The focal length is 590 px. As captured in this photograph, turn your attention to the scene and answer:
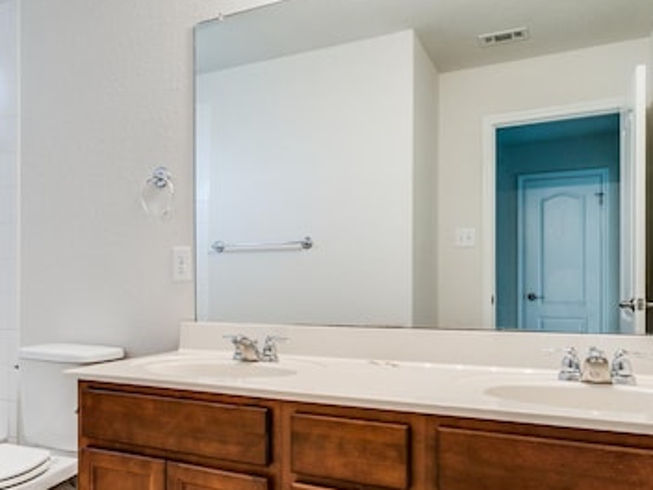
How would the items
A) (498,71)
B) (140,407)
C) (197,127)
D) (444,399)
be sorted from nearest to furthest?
(444,399)
(140,407)
(498,71)
(197,127)

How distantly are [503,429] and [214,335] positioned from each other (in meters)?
1.14

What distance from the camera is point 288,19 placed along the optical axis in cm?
199

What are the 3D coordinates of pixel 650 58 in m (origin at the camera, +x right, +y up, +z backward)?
(0.80, 0.46, -1.64)

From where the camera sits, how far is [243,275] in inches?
79.7

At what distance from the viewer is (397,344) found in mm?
1773

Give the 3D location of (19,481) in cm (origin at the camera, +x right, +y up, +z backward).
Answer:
(-96, -74, -171)

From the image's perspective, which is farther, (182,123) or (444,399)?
(182,123)

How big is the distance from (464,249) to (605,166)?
40cm

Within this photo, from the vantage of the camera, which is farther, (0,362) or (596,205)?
(0,362)

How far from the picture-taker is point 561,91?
5.56 ft

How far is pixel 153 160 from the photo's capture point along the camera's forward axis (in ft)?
7.17

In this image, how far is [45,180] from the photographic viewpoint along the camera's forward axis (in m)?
2.40

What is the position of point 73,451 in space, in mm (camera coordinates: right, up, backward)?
(-973, -795, -2135)

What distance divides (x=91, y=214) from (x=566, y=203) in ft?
5.54

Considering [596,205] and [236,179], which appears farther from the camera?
[236,179]

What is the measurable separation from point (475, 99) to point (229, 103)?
2.69ft

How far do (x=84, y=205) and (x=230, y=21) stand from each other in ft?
3.02

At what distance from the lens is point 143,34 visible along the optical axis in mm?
2235

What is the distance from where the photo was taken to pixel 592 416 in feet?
3.52

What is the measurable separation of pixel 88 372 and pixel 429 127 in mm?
1199

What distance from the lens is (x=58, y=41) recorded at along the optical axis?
2.41m

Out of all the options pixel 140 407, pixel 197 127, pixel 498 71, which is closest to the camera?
pixel 140 407
